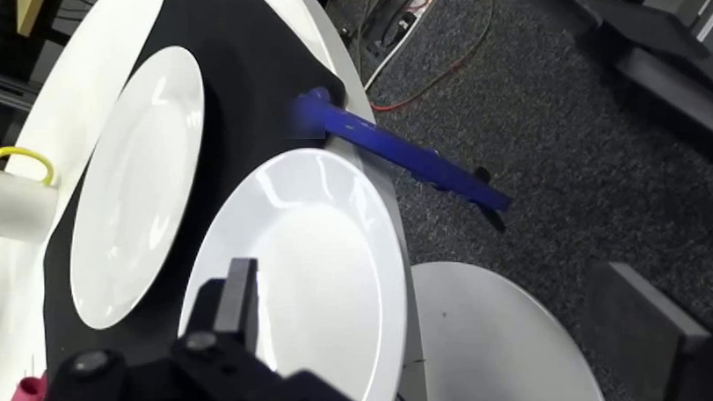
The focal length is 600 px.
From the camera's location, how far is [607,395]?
36.57 inches

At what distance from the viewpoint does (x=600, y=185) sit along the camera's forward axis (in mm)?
1019

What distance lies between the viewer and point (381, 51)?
1.545m

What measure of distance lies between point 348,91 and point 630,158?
77.6 centimetres

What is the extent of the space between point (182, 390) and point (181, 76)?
409 millimetres

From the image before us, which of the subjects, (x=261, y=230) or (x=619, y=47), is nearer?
(x=261, y=230)

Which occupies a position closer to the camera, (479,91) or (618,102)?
(618,102)

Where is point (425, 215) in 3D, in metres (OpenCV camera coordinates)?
(0.144, 0.031, 1.290)

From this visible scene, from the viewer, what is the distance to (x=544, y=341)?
99.8cm

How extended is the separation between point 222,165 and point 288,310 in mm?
140

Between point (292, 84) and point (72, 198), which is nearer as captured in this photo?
point (292, 84)

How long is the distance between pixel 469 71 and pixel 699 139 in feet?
1.616

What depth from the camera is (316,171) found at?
316mm

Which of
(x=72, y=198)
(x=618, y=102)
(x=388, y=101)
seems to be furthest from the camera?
(x=388, y=101)

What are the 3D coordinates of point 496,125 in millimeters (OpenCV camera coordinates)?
(270, -147, 1207)

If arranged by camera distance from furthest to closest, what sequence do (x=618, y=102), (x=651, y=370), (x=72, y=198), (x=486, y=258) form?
(x=486, y=258) > (x=618, y=102) > (x=72, y=198) > (x=651, y=370)

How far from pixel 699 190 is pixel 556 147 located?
24.3 centimetres

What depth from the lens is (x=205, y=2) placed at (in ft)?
1.720

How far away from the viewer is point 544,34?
46.39 inches

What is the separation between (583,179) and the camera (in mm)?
1045

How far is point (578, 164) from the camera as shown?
1.057 metres

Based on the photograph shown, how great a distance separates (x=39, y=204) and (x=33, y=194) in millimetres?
14

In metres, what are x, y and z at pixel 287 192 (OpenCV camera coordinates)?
(-0.040, -0.005, 0.339)
